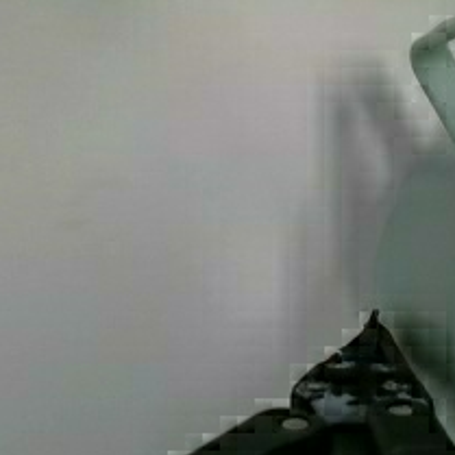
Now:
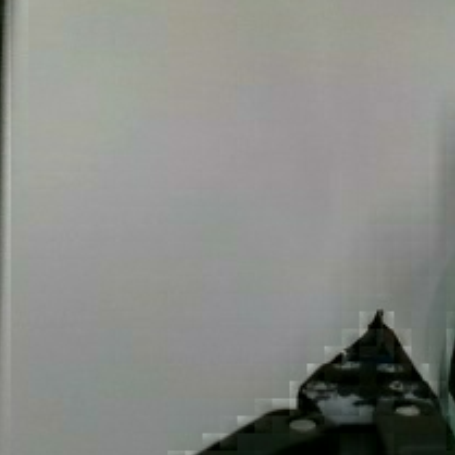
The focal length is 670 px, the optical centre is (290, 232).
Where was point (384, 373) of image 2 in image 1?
on the gripper
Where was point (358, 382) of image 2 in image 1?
on the gripper
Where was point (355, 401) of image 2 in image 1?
on the gripper
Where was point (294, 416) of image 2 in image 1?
on the gripper
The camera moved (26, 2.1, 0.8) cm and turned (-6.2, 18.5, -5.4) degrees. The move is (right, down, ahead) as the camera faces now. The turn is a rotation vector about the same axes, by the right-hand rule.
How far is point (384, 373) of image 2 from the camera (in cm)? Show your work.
Same point in image 1: it moves with the camera, so can't triangulate
Estimated depth: about 13.2 cm
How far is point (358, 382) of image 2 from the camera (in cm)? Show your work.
Same point in image 1: it moves with the camera, so can't triangulate
Estimated depth: about 12.8 cm
